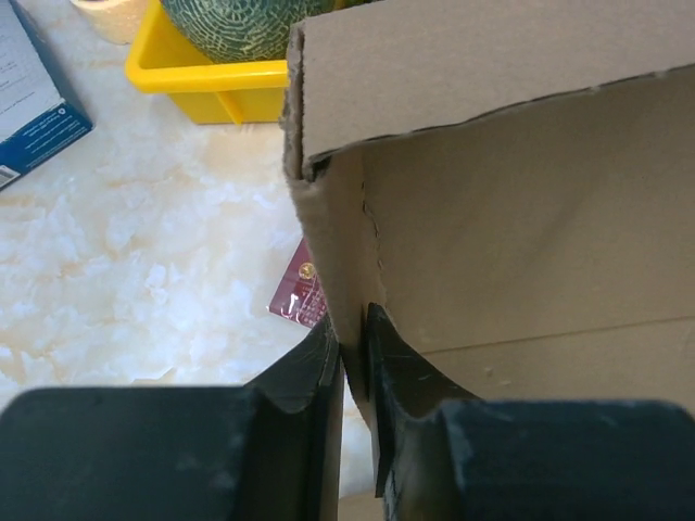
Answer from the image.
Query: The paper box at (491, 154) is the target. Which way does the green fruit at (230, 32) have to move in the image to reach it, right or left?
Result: right
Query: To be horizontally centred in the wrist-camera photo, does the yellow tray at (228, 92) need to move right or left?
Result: right
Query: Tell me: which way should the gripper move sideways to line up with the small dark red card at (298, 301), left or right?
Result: left
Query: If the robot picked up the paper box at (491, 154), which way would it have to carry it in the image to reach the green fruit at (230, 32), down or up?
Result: up
